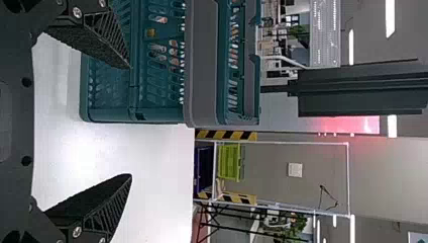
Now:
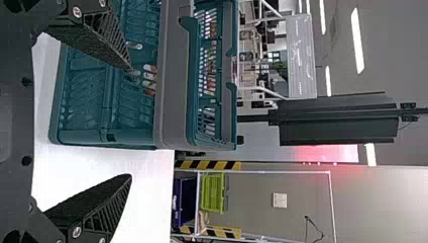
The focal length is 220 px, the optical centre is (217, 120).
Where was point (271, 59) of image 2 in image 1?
[289, 23]
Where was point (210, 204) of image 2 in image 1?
[227, 172]
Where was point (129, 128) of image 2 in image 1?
[158, 106]
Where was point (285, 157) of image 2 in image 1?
[301, 128]
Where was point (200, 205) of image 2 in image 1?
[217, 173]
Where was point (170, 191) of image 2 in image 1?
[191, 163]
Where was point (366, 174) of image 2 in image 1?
[386, 146]
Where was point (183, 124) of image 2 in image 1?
[213, 103]
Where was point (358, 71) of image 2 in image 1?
[387, 34]
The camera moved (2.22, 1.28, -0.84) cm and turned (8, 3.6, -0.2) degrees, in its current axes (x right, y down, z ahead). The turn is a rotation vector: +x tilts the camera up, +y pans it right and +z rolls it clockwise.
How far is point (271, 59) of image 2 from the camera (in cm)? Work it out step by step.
In image 1: (289, 23)
Lens distortion: small
Corrected for the turn = (289, 23) rotated by (-8, -3.6, 0.2) degrees = (271, 59)
Parallax in x = 271 − 271 = 0 px, too small to triangulate
Depth by eye ≈ 795.7 cm
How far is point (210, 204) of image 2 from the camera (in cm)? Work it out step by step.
In image 1: (227, 172)
Lens distortion: small
Corrected for the turn = (227, 172) rotated by (-8, -3.6, 0.2) degrees = (213, 206)
Parallax in x = 213 − 210 = 3 px, too small to triangulate
Depth by eye ≈ 188.1 cm
